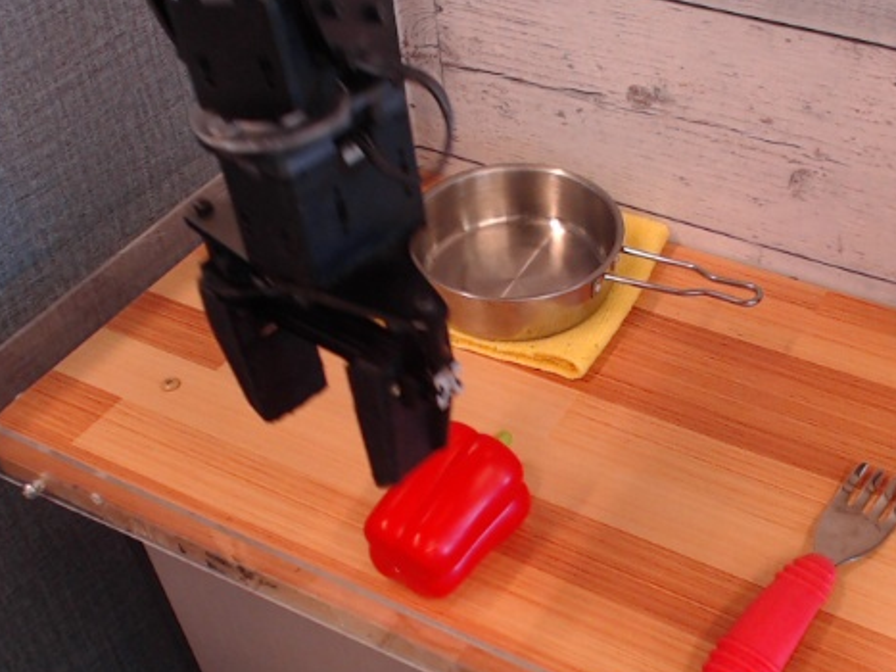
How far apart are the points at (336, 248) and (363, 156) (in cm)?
2.6
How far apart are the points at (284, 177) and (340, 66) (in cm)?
3.1
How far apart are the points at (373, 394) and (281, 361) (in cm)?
6.7
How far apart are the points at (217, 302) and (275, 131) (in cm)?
7.7
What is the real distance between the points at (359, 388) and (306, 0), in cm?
10.3
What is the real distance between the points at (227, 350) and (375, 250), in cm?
6.7
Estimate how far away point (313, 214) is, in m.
0.308
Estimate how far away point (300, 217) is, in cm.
30.5
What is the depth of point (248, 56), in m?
0.281
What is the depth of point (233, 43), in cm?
28.0
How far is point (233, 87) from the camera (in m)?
0.288
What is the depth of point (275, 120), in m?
0.291
